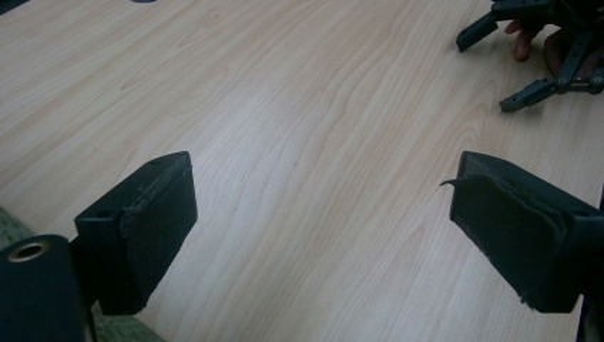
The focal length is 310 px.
Find the depth of point (450, 34). Measure in cm.
Answer: 36.0 cm
Find the depth of point (540, 83). Measure in cm.
Answer: 27.7 cm
Find the depth of point (406, 193). Measure in cm.
Answer: 25.7 cm
Find the depth of point (442, 23). Measure in cm.
Answer: 36.9 cm
